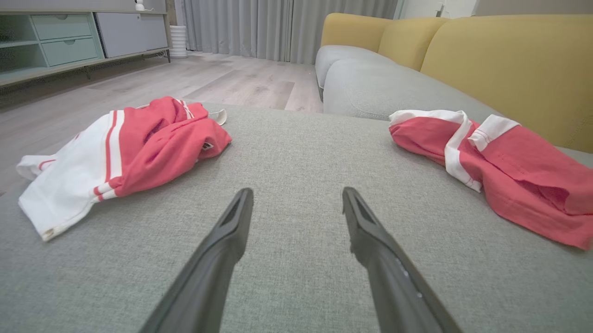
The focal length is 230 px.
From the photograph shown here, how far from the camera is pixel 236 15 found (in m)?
3.143

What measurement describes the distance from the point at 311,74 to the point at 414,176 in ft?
9.102

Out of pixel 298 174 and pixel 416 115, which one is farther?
pixel 416 115

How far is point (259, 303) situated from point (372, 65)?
1247 mm

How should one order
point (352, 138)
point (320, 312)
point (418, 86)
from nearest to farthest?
point (320, 312) < point (352, 138) < point (418, 86)

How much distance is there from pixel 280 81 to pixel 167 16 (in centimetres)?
142.6

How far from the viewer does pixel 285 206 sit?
0.692 ft

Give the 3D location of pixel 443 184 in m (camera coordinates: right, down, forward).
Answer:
(0.166, 0.008, 0.255)

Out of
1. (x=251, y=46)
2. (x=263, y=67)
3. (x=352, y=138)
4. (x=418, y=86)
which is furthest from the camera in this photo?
(x=251, y=46)

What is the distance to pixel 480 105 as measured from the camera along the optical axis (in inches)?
29.64

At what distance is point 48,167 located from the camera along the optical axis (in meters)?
0.213

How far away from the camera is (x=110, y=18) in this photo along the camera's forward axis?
1640 millimetres

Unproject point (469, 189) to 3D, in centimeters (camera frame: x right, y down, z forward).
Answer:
(19.4, 1.4, 25.2)

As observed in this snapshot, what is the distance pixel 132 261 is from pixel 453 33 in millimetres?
1637

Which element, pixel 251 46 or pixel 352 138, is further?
pixel 251 46

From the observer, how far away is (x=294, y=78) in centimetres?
246.2

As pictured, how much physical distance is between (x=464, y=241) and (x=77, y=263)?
0.309 metres

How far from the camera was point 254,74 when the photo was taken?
2419mm

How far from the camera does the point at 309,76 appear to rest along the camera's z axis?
2.633m

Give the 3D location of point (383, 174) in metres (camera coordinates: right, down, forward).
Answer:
(0.099, -0.003, 0.262)

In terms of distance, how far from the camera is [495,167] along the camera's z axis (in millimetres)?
262

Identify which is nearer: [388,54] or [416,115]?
[416,115]

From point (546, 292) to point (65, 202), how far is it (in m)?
0.396
